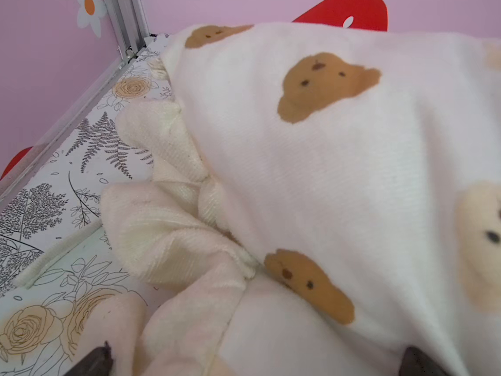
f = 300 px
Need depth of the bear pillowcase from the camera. 7.3 cm.
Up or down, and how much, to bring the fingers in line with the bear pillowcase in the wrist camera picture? 5.6 cm up.
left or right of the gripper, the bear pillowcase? Right.
